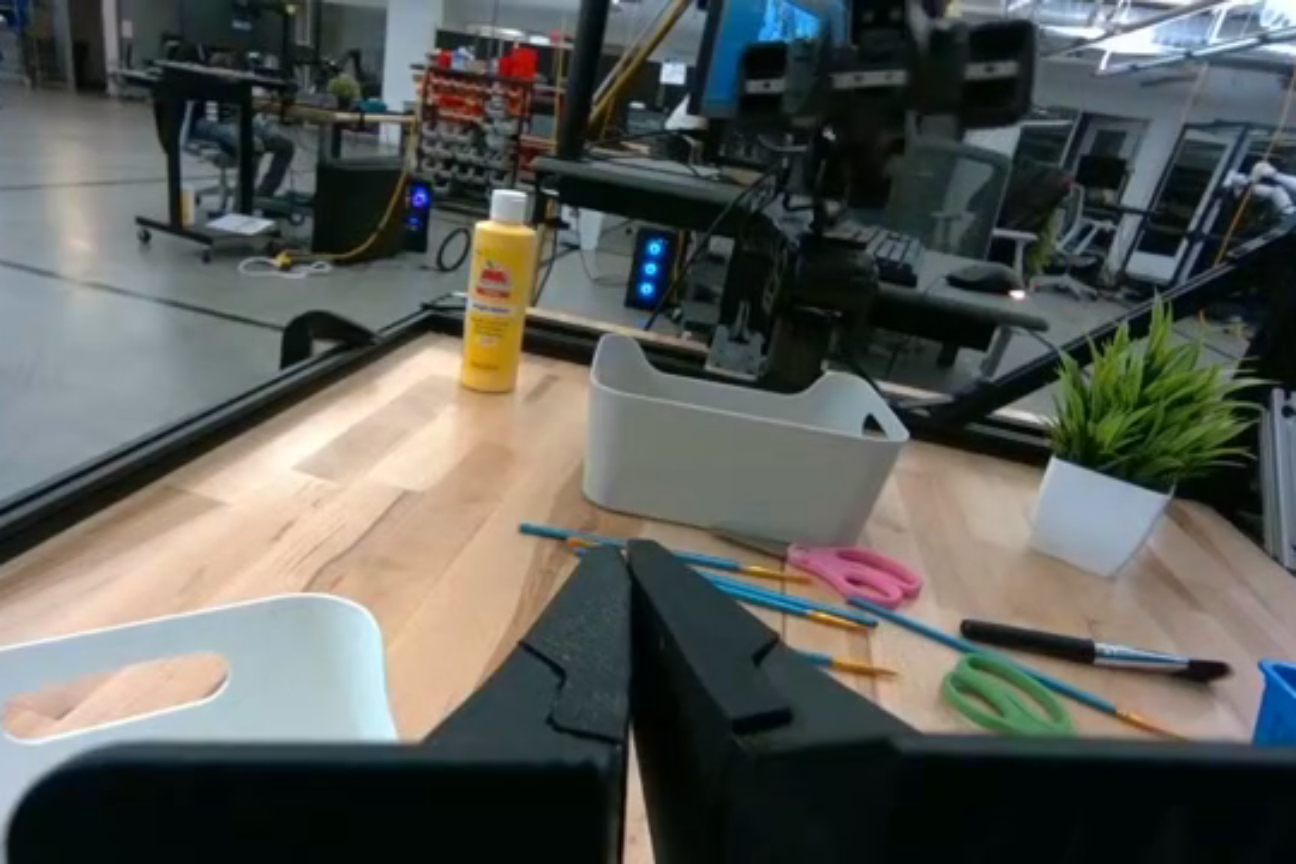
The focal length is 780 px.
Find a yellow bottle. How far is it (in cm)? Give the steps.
Location: (500, 286)
Edges: (490, 389), (509, 191)
Size in the image = √((509 - 490)² + (389 - 191)²) = 199 px
Actual size ≈ 16.2 cm
Distance = focal length · actual size / size in the image = 780 · 16.2 / 199 = 63.5 cm
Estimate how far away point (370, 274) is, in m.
4.54
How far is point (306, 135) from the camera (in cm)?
513.8
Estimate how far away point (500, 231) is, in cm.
60.9
